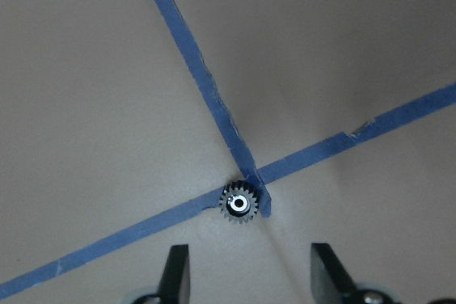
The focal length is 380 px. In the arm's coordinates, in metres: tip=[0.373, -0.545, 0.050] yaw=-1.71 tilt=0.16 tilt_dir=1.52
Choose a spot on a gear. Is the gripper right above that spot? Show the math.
Gear: at (238, 204)
Where the gripper would land: (257, 217)
Offset right in the picture ≈ -0.010 m
Offset up in the picture ≈ 0.010 m
Picture right, in the arm's axes = (cos(yaw), sin(yaw)) = (cos(-1.71), sin(-1.71)) = (-0.139, -0.990)
Picture up, in the arm's axes = (-sin(yaw), cos(yaw)) = (0.990, -0.139)
Move = offset right * picture right + offset up * picture up = -0.010 * (-0.139, -0.990) + 0.010 * (0.990, -0.139) = (0.011, 0.009) m
Target = tip + move = (0.373, -0.545) + (0.011, 0.009) = (0.384, -0.536) m
Distance to move = sqrt(0.011^2 + 0.009^2) = 0.014 m
Lined up (within 0.02 m)? 0.014 < 0.02, so yes
